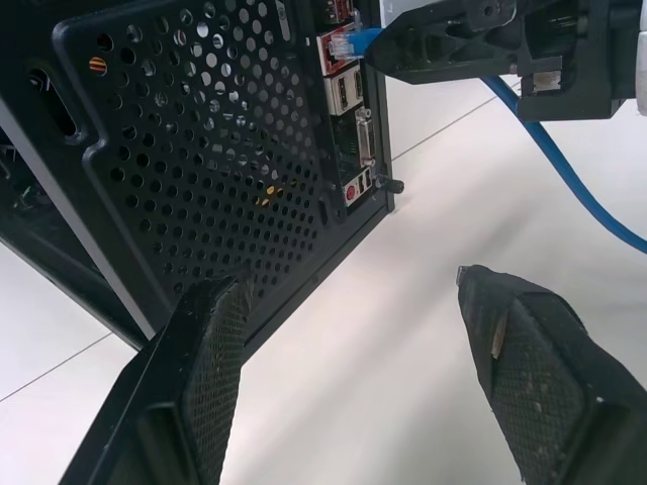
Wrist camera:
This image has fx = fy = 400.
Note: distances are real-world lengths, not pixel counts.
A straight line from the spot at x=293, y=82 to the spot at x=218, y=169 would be 58 mm long.
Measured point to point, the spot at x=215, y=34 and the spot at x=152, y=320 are 116 mm apart.
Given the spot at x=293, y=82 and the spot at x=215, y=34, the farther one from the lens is the spot at x=293, y=82.
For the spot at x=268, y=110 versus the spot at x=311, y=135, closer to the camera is the spot at x=268, y=110.
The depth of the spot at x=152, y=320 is 162 mm.
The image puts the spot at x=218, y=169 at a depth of 168 mm.
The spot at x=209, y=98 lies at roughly 156 mm from the camera.
